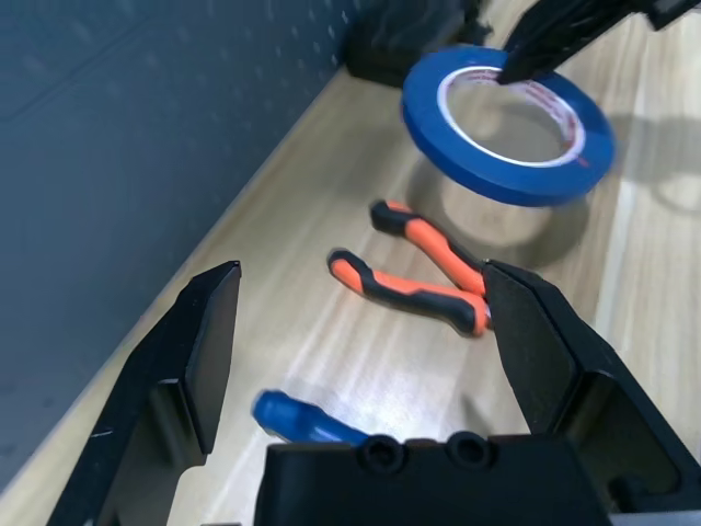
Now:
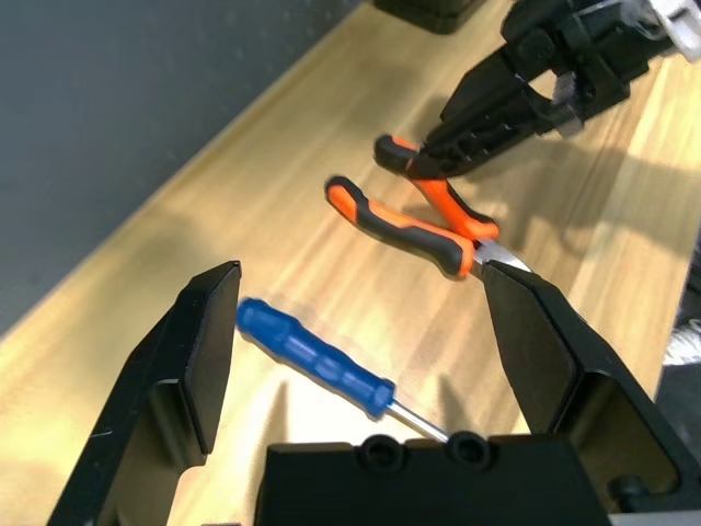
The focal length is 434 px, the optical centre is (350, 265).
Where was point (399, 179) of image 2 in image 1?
[400, 242]
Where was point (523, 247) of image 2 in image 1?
hidden
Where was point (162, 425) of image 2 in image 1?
on the gripper
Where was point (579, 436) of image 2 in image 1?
on the gripper
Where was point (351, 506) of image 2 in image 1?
on the gripper
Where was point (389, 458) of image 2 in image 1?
on the gripper
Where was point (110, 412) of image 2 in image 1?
on the gripper
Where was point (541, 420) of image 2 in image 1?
on the gripper
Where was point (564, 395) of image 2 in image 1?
on the gripper
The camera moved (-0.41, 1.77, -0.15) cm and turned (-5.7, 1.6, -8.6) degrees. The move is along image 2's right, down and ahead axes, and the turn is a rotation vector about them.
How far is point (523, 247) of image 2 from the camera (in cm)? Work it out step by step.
Same point in image 1: hidden, so can't triangulate
Estimated depth ≈ 27.8 cm
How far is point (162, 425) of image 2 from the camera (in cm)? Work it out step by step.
Same point in image 1: it moves with the camera, so can't triangulate
Estimated depth ≈ 8.1 cm
